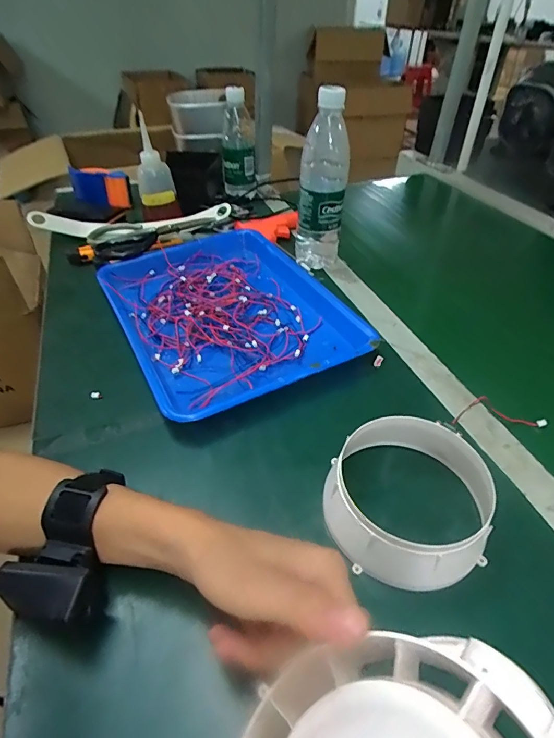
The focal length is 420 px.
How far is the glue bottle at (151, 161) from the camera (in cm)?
70.6
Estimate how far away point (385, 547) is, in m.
0.292
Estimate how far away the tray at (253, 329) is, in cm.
54.2
